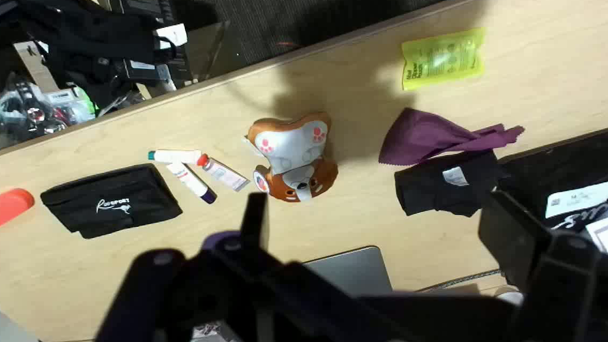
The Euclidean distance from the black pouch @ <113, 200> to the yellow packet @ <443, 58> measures 48.6 cm.
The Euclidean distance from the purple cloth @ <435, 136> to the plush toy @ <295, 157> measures 19.2 cm.
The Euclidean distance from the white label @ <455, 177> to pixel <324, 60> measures 23.5 cm.
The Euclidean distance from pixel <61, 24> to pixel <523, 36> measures 62.3 cm.
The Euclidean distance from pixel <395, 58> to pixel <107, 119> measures 37.5 cm.
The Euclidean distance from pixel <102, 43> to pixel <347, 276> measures 54.8 cm.
